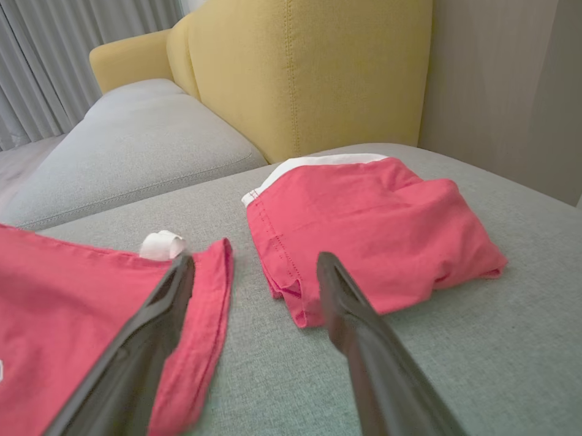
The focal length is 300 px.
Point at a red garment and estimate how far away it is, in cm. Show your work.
Position in the image: (393, 220)
Opposite edges: (263, 266), (464, 200)
Apparent size = sqrt((464 - 263)^2 + (266 - 200)^2) = 212 px
Physical size: about 15.6 cm
Depth = focal length * physical size / apparent size = 300 * 15.6 / 212 = 22.1 cm
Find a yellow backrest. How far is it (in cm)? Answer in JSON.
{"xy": [303, 64], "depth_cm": 49.3}
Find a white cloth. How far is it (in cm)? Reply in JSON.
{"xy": [361, 158], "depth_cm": 28.3}
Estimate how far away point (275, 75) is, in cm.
52.6
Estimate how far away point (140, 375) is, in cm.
6.8
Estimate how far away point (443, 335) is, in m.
0.173
